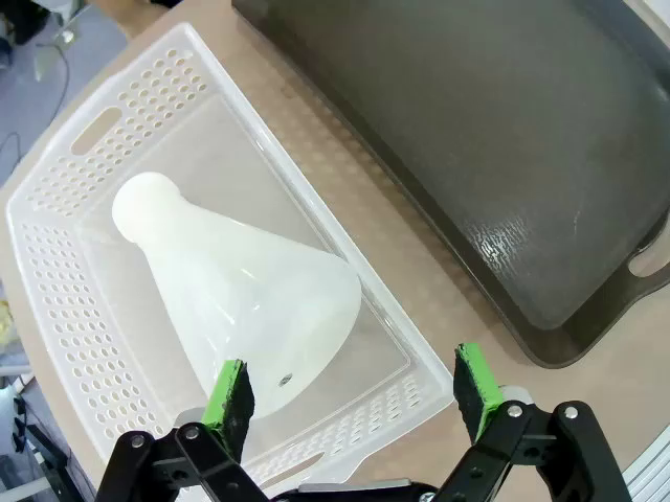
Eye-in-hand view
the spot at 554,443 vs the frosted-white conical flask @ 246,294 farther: The frosted-white conical flask @ 246,294.
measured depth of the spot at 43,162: 8.5 inches.
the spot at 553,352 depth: 8.8 inches.
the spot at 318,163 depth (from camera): 10.5 inches.
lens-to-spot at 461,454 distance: 9.4 inches.
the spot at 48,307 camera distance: 8.6 inches.
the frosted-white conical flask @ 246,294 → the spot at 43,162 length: 8.1 inches.
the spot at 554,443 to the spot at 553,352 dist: 6.2 inches.
